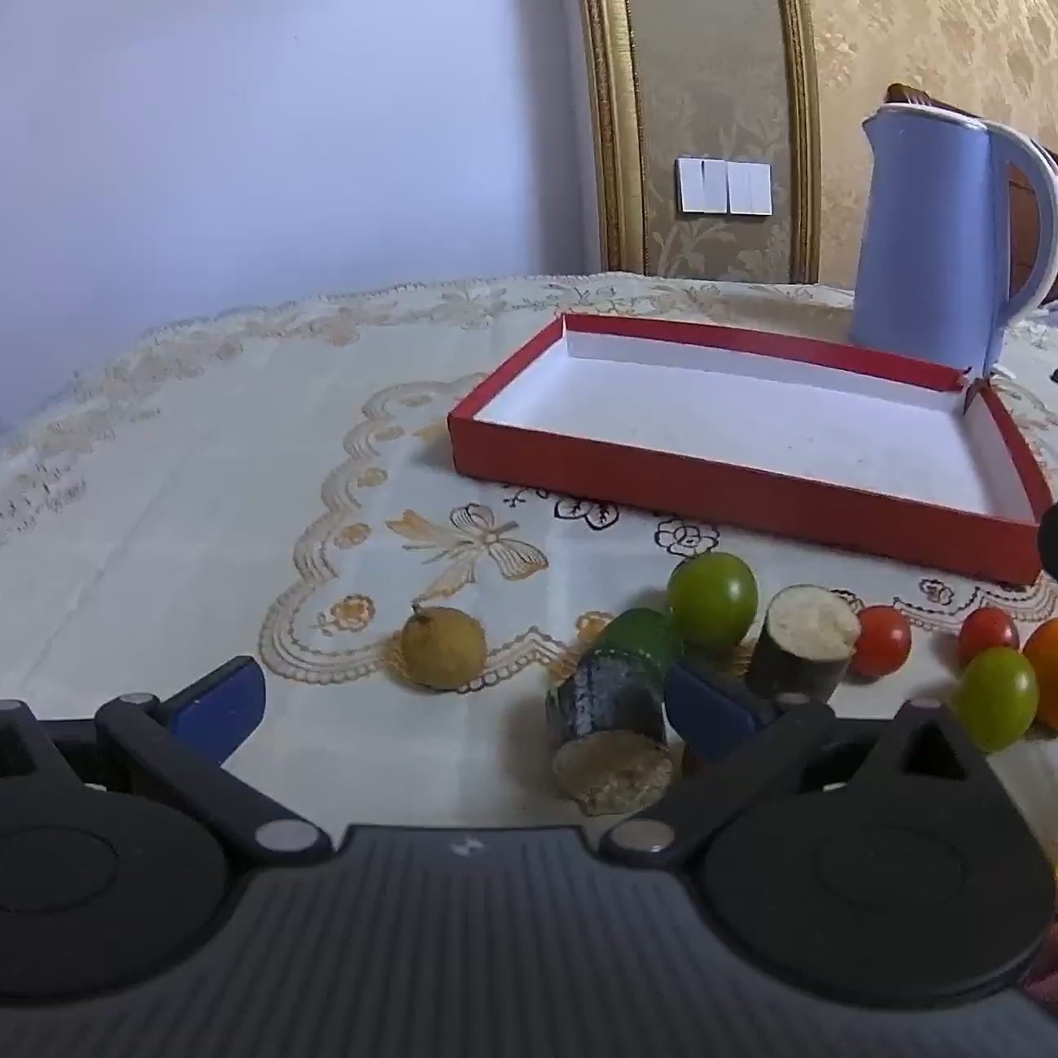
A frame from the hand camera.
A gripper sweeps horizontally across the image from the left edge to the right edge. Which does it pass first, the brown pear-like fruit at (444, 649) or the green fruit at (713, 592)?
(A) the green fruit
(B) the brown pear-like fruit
B
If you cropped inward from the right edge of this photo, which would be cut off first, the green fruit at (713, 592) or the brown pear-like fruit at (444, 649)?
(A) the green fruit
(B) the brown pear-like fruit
A
